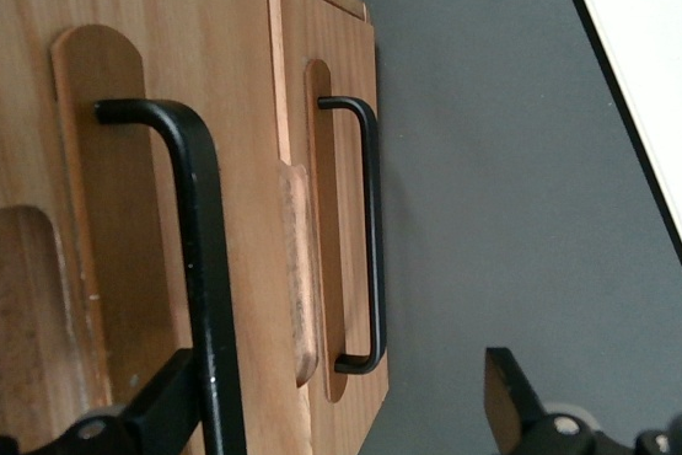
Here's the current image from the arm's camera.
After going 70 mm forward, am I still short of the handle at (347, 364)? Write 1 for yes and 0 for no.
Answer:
1
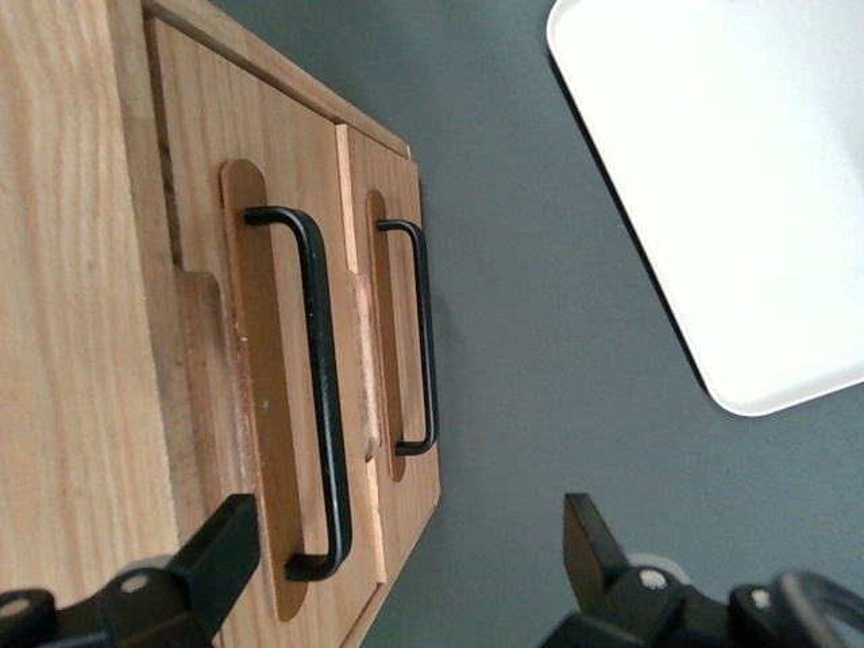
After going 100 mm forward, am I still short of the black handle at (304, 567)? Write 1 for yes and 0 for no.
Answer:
0
